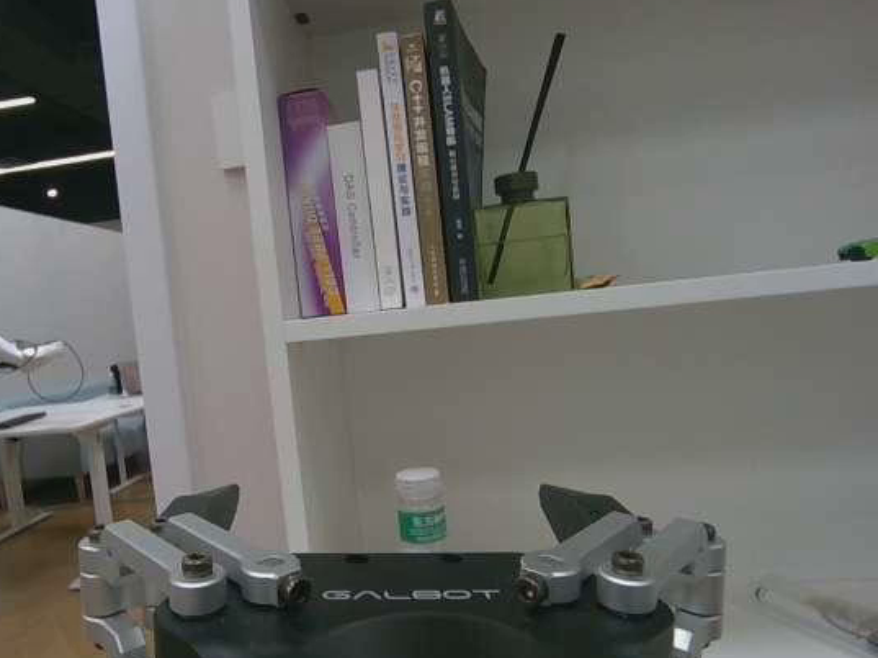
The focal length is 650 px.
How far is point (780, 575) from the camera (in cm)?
70.8
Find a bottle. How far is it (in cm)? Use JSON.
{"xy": [422, 504], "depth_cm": 54.1}
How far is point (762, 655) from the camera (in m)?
0.578
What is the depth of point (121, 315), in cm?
583.2
